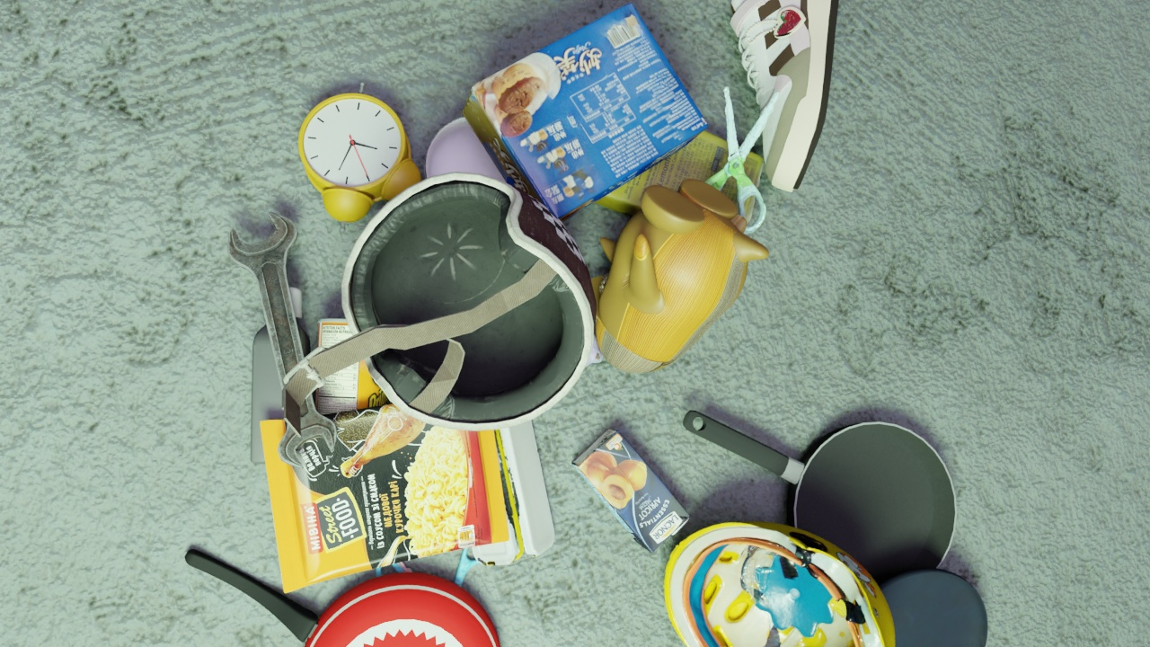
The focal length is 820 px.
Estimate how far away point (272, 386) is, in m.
0.811
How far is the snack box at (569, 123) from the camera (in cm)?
85.6
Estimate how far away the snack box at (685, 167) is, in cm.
94.4
